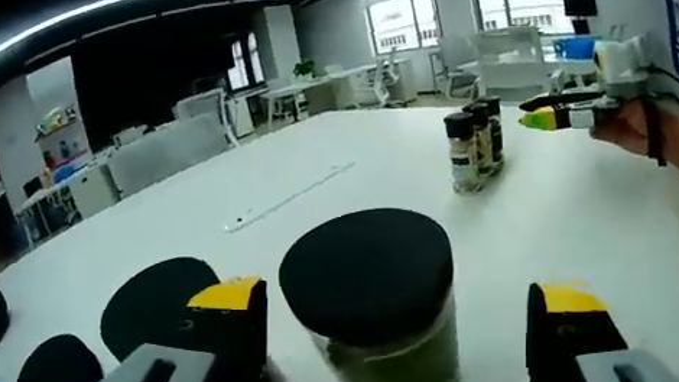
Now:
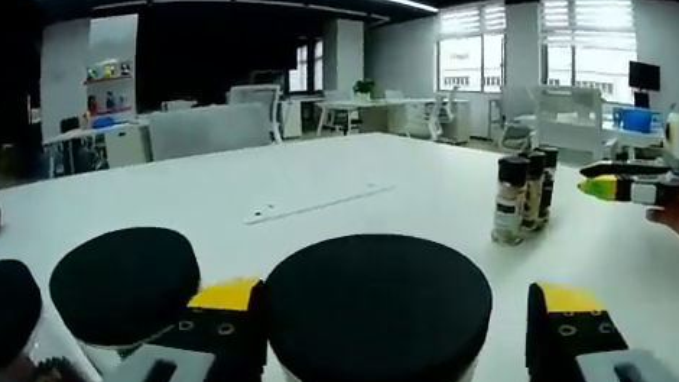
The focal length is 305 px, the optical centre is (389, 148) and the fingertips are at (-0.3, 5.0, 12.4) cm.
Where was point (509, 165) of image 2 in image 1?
[454, 122]
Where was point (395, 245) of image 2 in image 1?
[367, 219]
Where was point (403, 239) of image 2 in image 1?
[374, 212]
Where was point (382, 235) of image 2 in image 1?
[354, 213]
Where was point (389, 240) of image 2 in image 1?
[362, 216]
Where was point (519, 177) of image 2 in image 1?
[466, 131]
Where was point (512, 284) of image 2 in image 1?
[480, 228]
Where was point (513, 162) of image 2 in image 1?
[458, 119]
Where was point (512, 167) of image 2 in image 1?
[457, 123]
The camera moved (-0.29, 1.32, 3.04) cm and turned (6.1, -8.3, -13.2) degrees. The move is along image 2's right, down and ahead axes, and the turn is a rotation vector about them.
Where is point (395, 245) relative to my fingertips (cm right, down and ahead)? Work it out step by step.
In image 1: (367, 219)
Lens distortion: small
Corrected for the turn = (367, 219) rotated by (-6.1, 8.3, 13.2) degrees = (391, 252)
Parallax in y = 252 - 245 = 7 px, too small to triangulate
Depth: about 13.2 cm
Right of the camera = (x - centre x) * depth / focal length = (395 - 389) * 13.2 / 305 = 0.3 cm
Down from the camera = (y - centre y) * depth / focal length = (245 - 148) * 13.2 / 305 = 4.2 cm
Offset = (right, down, depth) - fingertips = (0.3, 4.2, 13.2) - (-0.3, 5.0, 12.4) = (0.6, -0.8, 0.8) cm
Between the fingers? maybe
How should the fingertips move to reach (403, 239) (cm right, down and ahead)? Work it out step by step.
In image 1: (374, 212)
Lens distortion: small
Corrected for the turn = (374, 212) rotated by (-6.1, 8.3, 13.2) degrees = (400, 246)
Parallax in y = 246 - 239 = 7 px, too small to triangulate
Depth: about 13.7 cm
Right of the camera = (x - centre x) * depth / focal length = (403 - 389) * 13.7 / 305 = 0.6 cm
Down from the camera = (y - centre y) * depth / focal length = (239 - 148) * 13.7 / 305 = 4.1 cm
Offset = (right, down, depth) - fingertips = (0.6, 4.1, 13.7) - (-0.3, 5.0, 12.4) = (0.9, -0.9, 1.3) cm
Between the fingers? maybe
